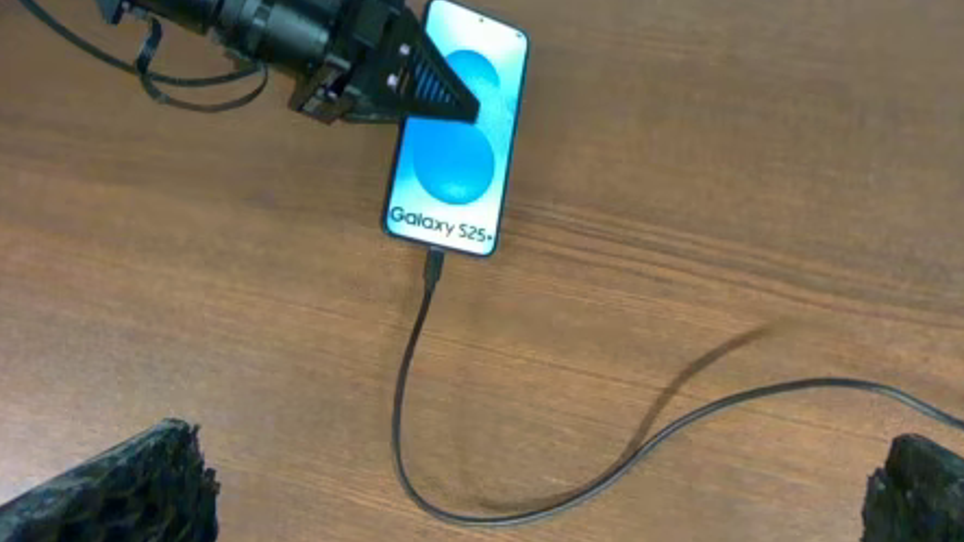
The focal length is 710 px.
Estimate how much forward motion is left before the fingertips draw even with the phone. In cm, please. Answer in JSON.
Answer:
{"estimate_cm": 32.9}
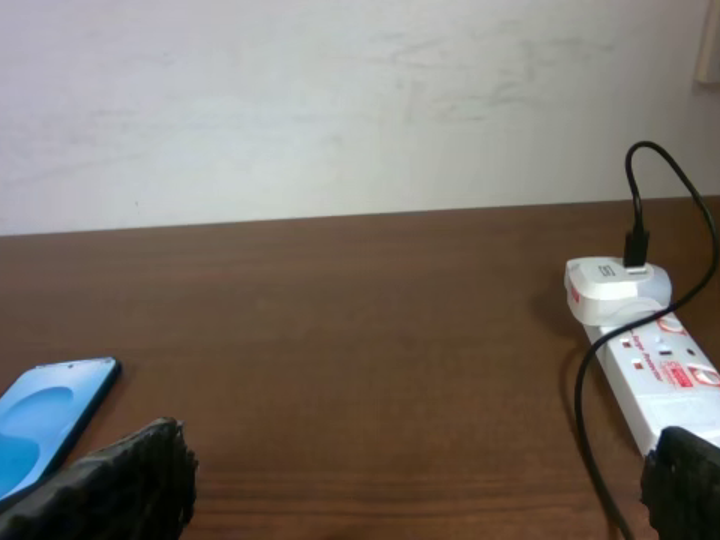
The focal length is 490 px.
Estimate how much forward motion is left before the fingertips draw even with the phone. In cm, please. Answer in JSON.
Answer:
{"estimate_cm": 15.9}
